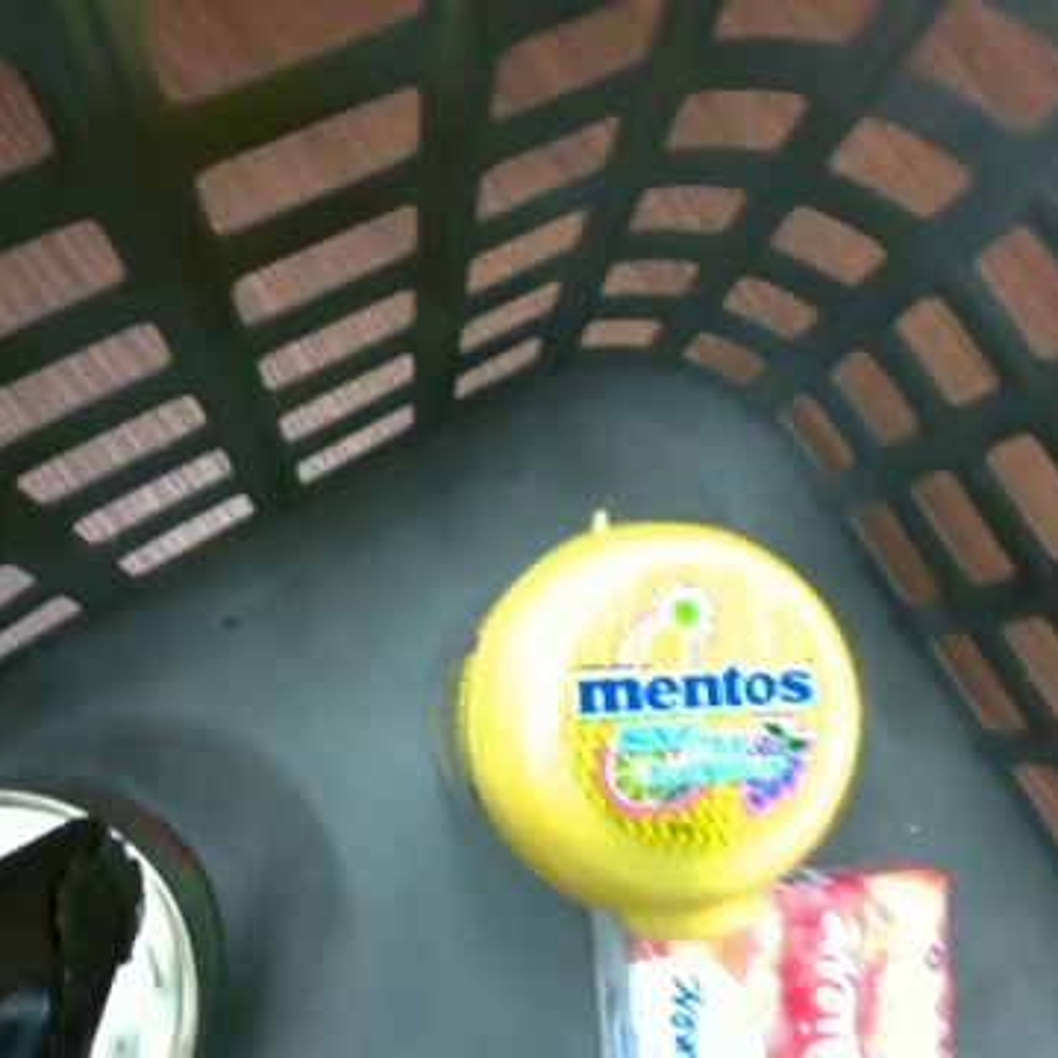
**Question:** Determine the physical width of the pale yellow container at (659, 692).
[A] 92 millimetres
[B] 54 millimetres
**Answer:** [B]

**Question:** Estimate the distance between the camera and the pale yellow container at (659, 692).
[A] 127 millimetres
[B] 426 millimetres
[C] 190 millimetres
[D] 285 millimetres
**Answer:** [A]

